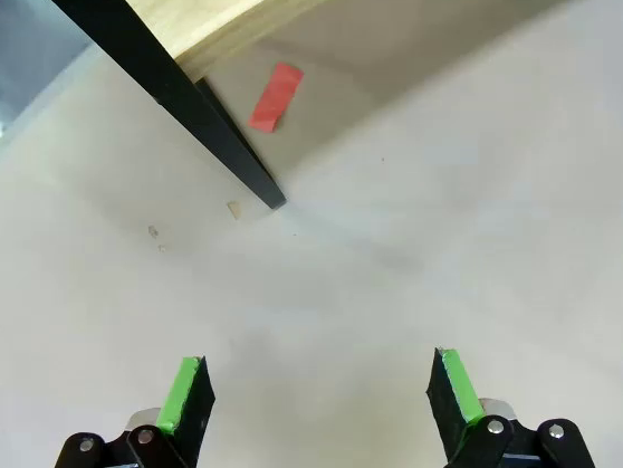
- Range to point x=17, y=15? (Unit: millimetres)
- 1611 millimeters.
- Of point x=545, y=407 and point x=322, y=51, is the latter farther from the camera?
- Yes.
- What's the camera's distance to point x=159, y=264? (Unit: millimetres)
- 256 millimeters.
- How far is it from point x=545, y=407 over to point x=619, y=149? (Unit: millimetres)
- 185 millimeters.
- I'm wondering how far point x=322, y=51 is from point x=496, y=258. (Unit: millimetres)
- 180 millimeters.
- Point x=496, y=258 is how far from the camera? (Unit: millimetres)
- 229 millimeters.
- What's the spatial distance between point x=159, y=264 and point x=17, y=15? (Unit: millimetres)
- 2425 millimeters.
- camera to point x=619, y=149 distance pls
(Unit: millimetres)
- 227 millimeters.
